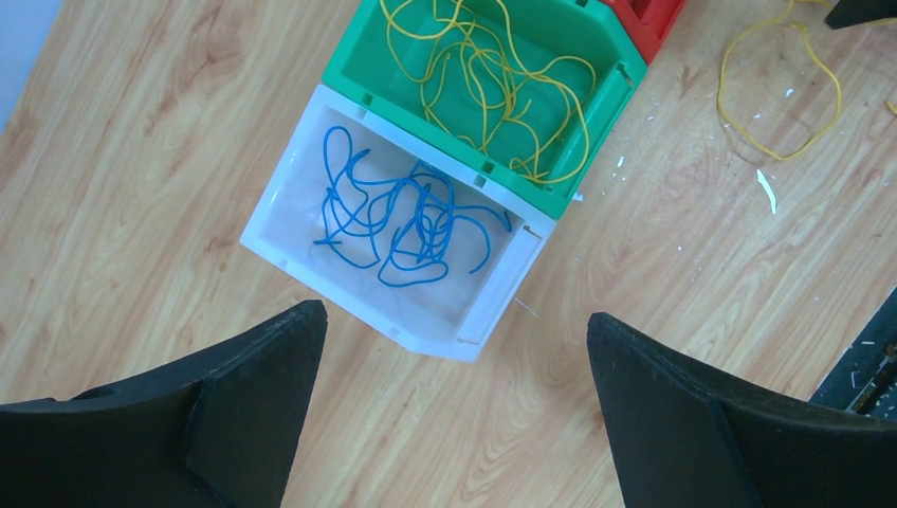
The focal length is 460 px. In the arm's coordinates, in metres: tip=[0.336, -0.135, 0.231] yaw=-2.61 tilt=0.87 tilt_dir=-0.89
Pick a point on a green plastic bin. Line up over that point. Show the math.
Green plastic bin: at (559, 26)
Where the gripper would land: (499, 281)
Error right in the picture ≈ 0.037 m
Error up in the picture ≈ 0.170 m
Picture right, in the arm's axes = (cos(yaw), sin(yaw)) = (cos(-2.61), sin(-2.61)) = (-0.862, -0.507)
Picture up, in the arm's axes = (-sin(yaw), cos(yaw)) = (0.507, -0.862)
Move = error right × picture right + error up × picture up = 0.037 × (-0.862, -0.507) + 0.170 × (0.507, -0.862) = (0.054, -0.165) m
Target = tip + move = (0.336, -0.135) + (0.054, -0.165) = (0.390, -0.300) m
Distance to move = √(0.054² + (-0.165)²) = 0.174 m
Lined up before moving (within 0.02 m)? 0.174 ≥ 0.02, so no
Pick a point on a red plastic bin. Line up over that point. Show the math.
Red plastic bin: at (648, 34)
Where the gripper would land: (499, 281)
Error right in the picture ≈ 0.094 m
Error up in the picture ≈ 0.164 m
Picture right, in the arm's axes = (cos(yaw), sin(yaw)) = (cos(-2.61), sin(-2.61)) = (-0.862, -0.507)
Picture up, in the arm's axes = (-sin(yaw), cos(yaw)) = (0.507, -0.862)
Move = error right × picture right + error up × picture up = 0.094 × (-0.862, -0.507) + 0.164 × (0.507, -0.862) = (0.002, -0.189) m
Target = tip + move = (0.336, -0.135) + (0.002, -0.189) = (0.338, -0.324) m
Distance to move = √(0.002² + (-0.189)²) = 0.189 m
Lined up before moving (within 0.02 m)? 0.189 ≥ 0.02, so no
